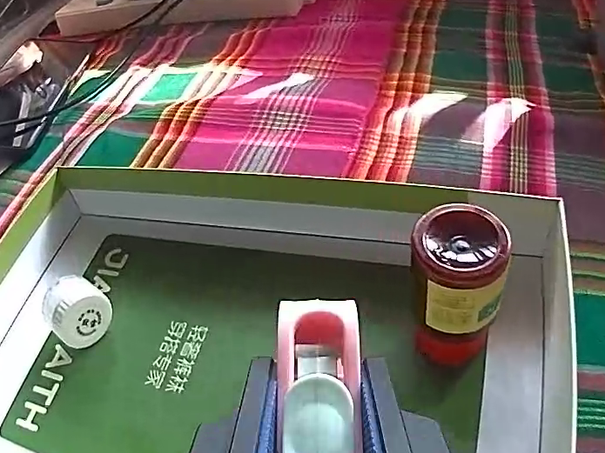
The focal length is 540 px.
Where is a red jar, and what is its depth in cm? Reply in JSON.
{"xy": [462, 250], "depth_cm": 15.7}
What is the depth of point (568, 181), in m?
0.251
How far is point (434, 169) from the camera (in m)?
0.267
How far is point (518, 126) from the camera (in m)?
0.281
